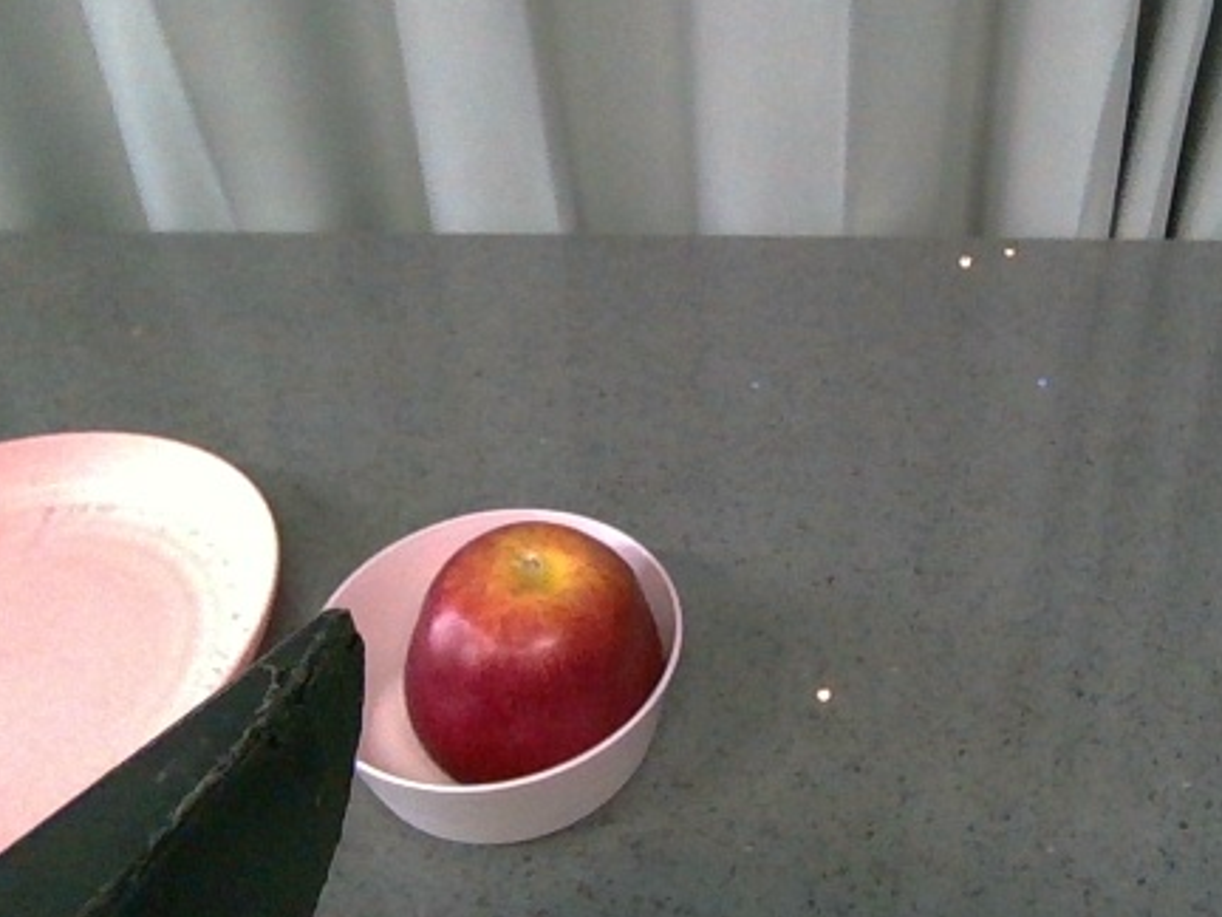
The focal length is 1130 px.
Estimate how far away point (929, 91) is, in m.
0.68
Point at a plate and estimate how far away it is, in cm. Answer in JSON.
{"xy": [41, 595], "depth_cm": 44.7}
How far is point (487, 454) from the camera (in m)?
0.54
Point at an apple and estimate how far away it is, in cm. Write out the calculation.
Location: (538, 652)
Endpoints: (407, 705), (640, 589)
Size in the image = √((640 − 407)² + (705 − 589)²) = 260 px
Actual size ≈ 8.1 cm
Depth = focal length × actual size ÷ size in the image = 1130 × 8.1 ÷ 260 = 35.2 cm
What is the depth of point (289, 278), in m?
0.69
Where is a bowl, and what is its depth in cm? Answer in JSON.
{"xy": [524, 808], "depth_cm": 33.7}
